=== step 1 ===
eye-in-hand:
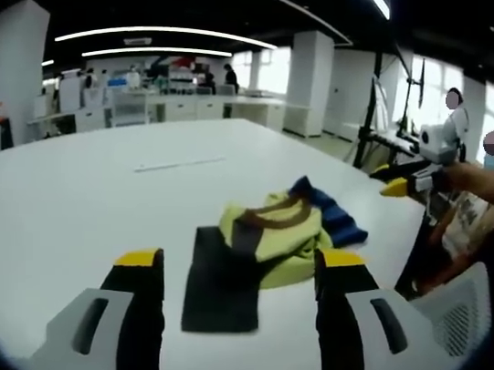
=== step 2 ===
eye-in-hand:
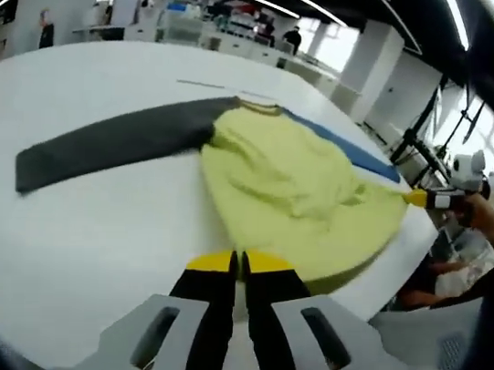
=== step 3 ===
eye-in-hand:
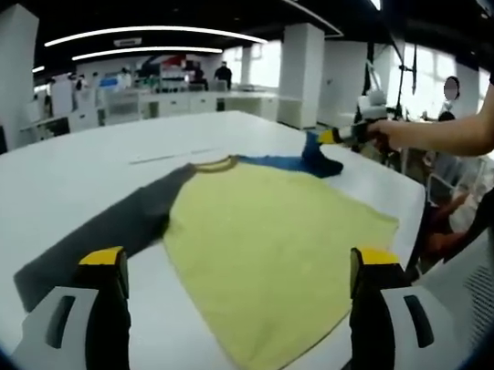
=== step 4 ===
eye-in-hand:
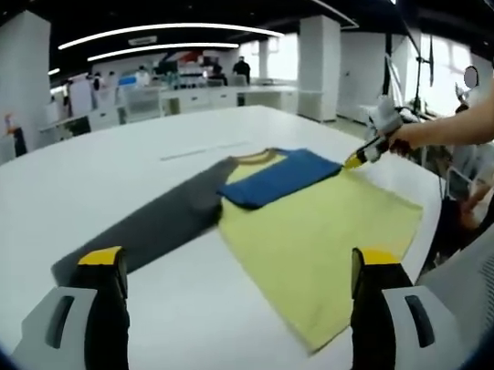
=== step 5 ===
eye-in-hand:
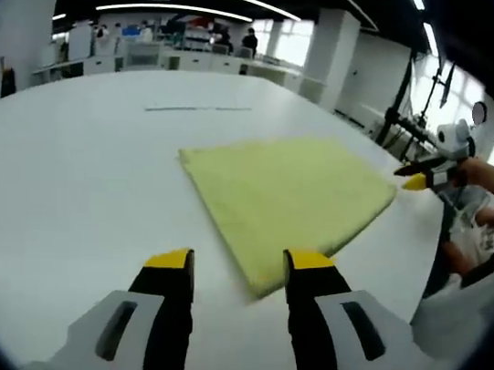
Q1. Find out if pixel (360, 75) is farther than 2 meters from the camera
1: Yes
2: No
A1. 1

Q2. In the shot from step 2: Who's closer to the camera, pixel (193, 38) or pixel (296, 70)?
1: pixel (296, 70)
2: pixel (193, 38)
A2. 2

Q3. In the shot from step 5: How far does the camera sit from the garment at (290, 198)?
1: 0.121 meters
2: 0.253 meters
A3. 2

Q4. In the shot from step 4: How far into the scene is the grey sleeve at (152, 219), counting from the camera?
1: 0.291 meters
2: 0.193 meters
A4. 1

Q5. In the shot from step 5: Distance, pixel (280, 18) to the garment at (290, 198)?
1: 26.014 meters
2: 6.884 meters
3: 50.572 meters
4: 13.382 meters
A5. 2

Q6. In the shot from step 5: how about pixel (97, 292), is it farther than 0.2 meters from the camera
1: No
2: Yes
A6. 1

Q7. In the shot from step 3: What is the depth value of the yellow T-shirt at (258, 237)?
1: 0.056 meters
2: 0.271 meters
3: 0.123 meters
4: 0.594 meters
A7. 2

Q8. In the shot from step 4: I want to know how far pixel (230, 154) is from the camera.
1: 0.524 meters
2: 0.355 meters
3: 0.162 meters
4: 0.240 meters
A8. 1

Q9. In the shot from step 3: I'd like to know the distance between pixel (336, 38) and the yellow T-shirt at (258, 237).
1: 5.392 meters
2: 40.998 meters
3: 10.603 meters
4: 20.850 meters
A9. 1

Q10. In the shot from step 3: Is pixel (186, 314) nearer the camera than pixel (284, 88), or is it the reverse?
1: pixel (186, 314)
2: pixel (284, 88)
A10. 1

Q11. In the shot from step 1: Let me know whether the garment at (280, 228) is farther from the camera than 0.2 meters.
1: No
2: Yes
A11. 2

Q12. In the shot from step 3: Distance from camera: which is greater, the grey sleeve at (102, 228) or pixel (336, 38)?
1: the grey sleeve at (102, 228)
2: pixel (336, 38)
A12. 2

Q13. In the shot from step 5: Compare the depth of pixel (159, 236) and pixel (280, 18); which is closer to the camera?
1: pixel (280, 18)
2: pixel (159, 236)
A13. 2

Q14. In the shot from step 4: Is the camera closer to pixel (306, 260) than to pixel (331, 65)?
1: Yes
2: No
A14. 1

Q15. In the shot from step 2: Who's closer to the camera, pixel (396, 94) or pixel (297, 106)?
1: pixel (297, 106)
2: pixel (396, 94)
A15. 1

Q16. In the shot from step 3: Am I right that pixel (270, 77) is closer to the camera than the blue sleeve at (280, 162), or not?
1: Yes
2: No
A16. 2

